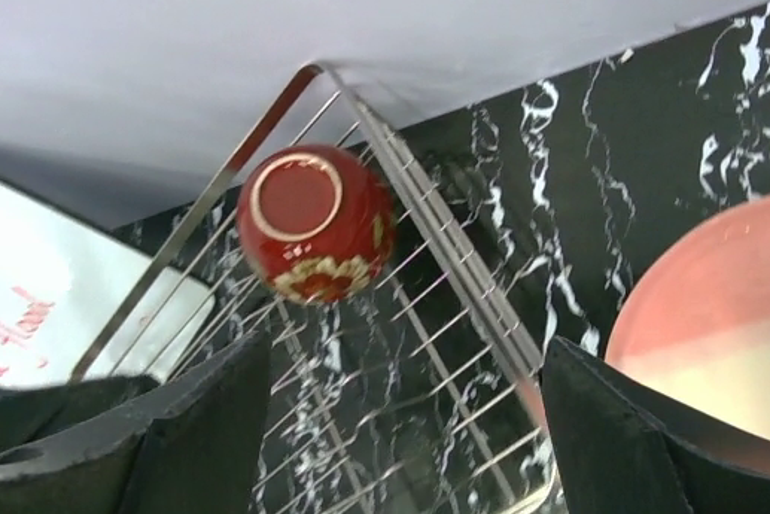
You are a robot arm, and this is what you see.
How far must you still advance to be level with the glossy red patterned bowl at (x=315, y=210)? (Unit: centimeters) 18.7
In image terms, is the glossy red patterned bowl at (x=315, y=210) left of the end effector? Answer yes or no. yes
